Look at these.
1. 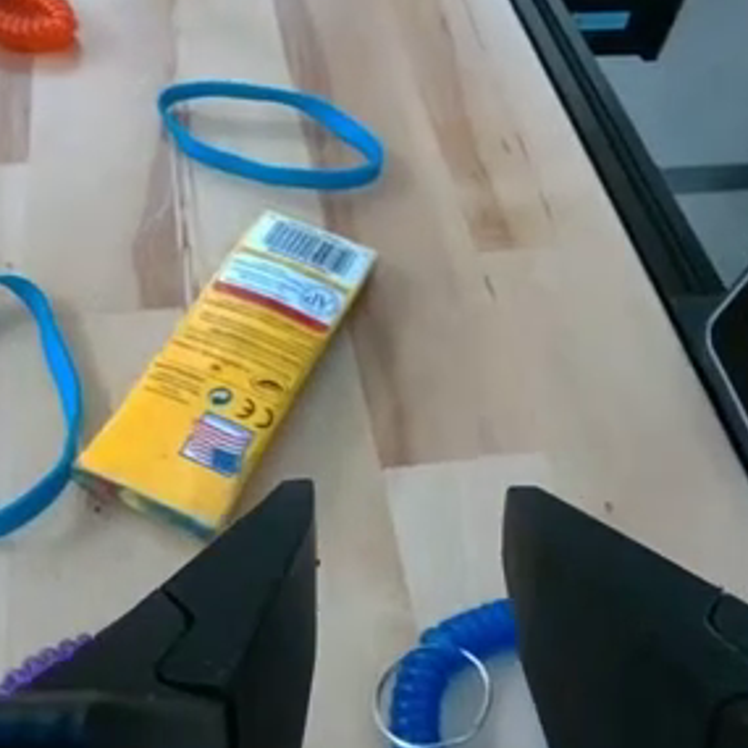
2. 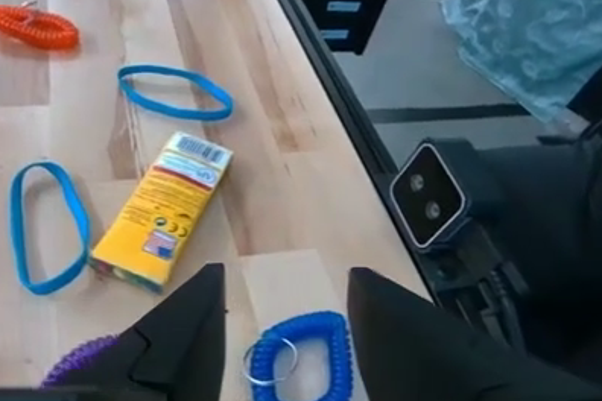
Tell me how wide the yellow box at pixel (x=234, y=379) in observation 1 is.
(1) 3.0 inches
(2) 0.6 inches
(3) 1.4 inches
(3) 1.4 inches

